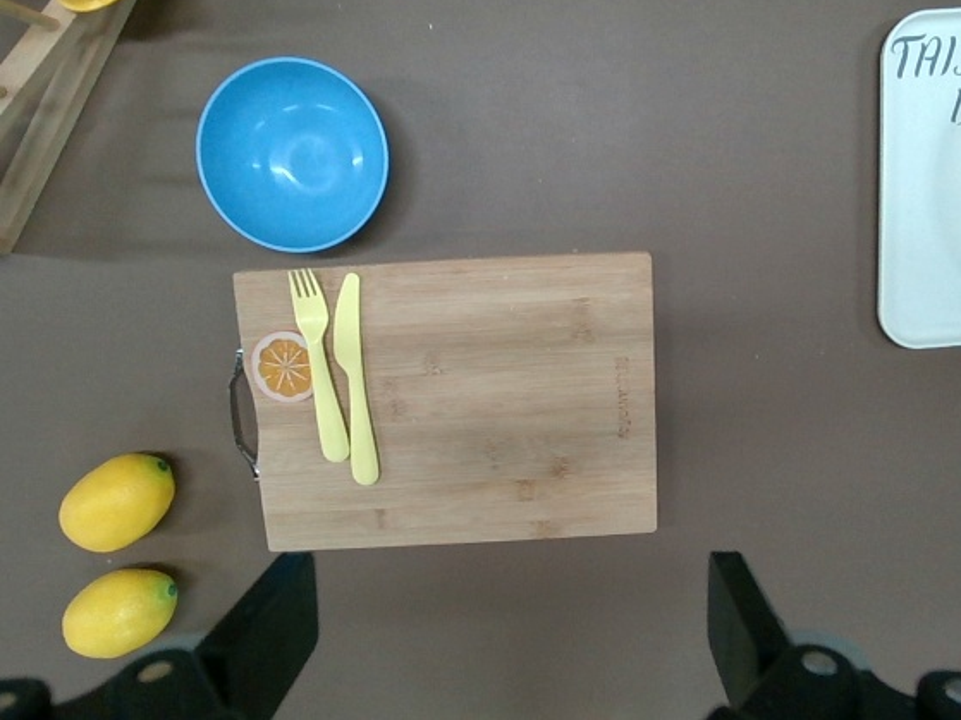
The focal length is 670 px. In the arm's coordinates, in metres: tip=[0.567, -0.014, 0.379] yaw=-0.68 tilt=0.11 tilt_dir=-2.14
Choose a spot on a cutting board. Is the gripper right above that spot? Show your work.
Cutting board: at (509, 366)
Where the gripper would land: (536, 303)
Offset right in the picture ≈ -0.023 m
Offset up in the picture ≈ -0.052 m
Picture right, in the arm's axes = (cos(yaw), sin(yaw)) = (cos(-0.68), sin(-0.68)) = (0.778, -0.629)
Picture up, in the arm's axes = (-sin(yaw), cos(yaw)) = (0.629, 0.778)
Move = offset right * picture right + offset up * picture up = -0.023 * (0.778, -0.629) + (-0.052) * (0.629, 0.778) = (-0.051, -0.026) m
Target = tip + move = (0.567, -0.014) + (-0.051, -0.026) = (0.516, -0.040) m
Length of the move = sqrt((-0.051)^2 + (-0.026)^2) = 0.057 m
Lined up (within 0.02 m)? 0.057 >= 0.02, so no
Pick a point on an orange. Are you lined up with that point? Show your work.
Orange: at (281, 358)
Where the gripper would land: (536, 303)
Offset right in the picture ≈ -0.204 m
Offset up in the picture ≈ -0.039 m
Picture right, in the arm's axes = (cos(yaw), sin(yaw)) = (cos(-0.68), sin(-0.68)) = (0.778, -0.629)
Picture up, in the arm's axes = (-sin(yaw), cos(yaw)) = (0.629, 0.778)
Move = offset right * picture right + offset up * picture up = -0.204 * (0.778, -0.629) + (-0.039) * (0.629, 0.778) = (-0.183, 0.098) m
Target = tip + move = (0.567, -0.014) + (-0.183, 0.098) = (0.384, 0.084) m
Length of the move = sqrt((-0.183)^2 + 0.098^2) = 0.208 m
Lined up (within 0.02 m)? 0.208 >= 0.02, so no
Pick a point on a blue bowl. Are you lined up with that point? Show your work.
Blue bowl: at (293, 157)
Where the gripper would land: (536, 303)
Offset right in the picture ≈ -0.182 m
Offset up in the picture ≈ 0.117 m
Picture right, in the arm's axes = (cos(yaw), sin(yaw)) = (cos(-0.68), sin(-0.68)) = (0.778, -0.629)
Picture up, in the arm's axes = (-sin(yaw), cos(yaw)) = (0.629, 0.778)
Move = offset right * picture right + offset up * picture up = -0.182 * (0.778, -0.629) + 0.117 * (0.629, 0.778) = (-0.068, 0.206) m
Target = tip + move = (0.567, -0.014) + (-0.068, 0.206) = (0.499, 0.192) m
Length of the move = sqrt((-0.068)^2 + 0.206^2) = 0.217 m
Lined up (within 0.02 m)? 0.217 >= 0.02, so no
